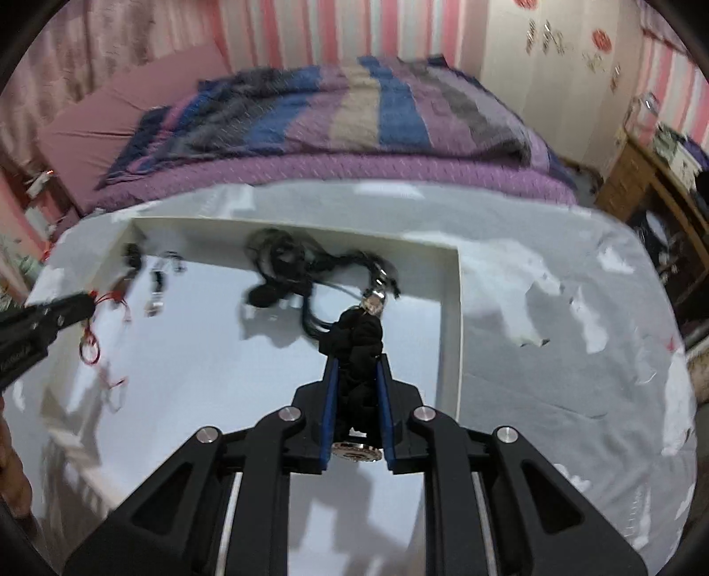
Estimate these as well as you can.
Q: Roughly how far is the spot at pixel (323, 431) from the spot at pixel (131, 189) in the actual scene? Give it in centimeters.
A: 128.8 centimeters
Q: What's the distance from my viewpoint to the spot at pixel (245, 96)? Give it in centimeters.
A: The spot at pixel (245, 96) sits about 110.7 centimeters away.
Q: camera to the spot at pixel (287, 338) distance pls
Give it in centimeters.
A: Maybe 18.1 centimeters.
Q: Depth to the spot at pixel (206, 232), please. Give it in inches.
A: Approximately 8.2 inches.
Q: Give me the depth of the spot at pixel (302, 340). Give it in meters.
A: I'd say 0.181 meters.
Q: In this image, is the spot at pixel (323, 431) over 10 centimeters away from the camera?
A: No
